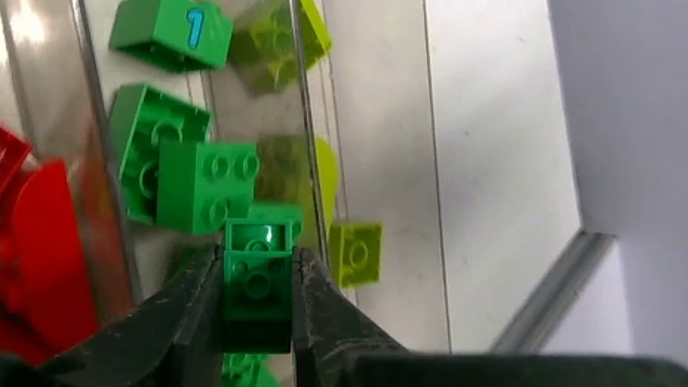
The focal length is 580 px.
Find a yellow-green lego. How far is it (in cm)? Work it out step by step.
Pixel: (353, 240)
Edge pixels: (355, 223), (355, 285)
Span in the image = 285 - 223 = 62 px
Physical span ~ 3.3 cm
Distance = focal length * physical span / span in the image = 580 * 3.3 / 62 = 30.9 cm
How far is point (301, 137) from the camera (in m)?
0.216
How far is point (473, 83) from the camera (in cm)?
39.7
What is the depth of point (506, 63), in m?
0.424
